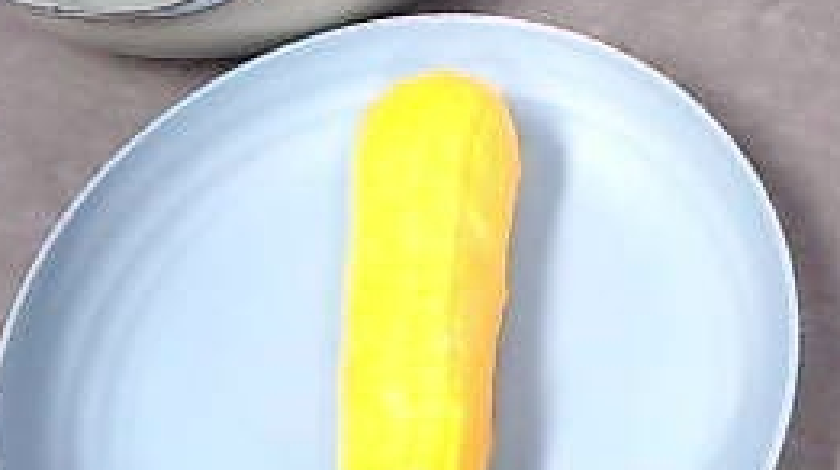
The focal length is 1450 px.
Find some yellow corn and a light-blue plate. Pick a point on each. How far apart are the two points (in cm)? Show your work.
Yellow corn: pixel (436, 156), depth ≈ 35.5 cm
Light-blue plate: pixel (165, 407), depth ≈ 38.2 cm
Gap in the image plane ≈ 9.5 cm
Depth gap = 38.2 - 35.5 = 2.7 cm
Total distance = √(gap in the image plane² + depth gap²) = √(9.5² + 2.7²) = 9.9 cm
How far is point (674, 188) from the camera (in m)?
0.367
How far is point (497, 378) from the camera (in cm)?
36.2
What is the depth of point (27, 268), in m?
0.421
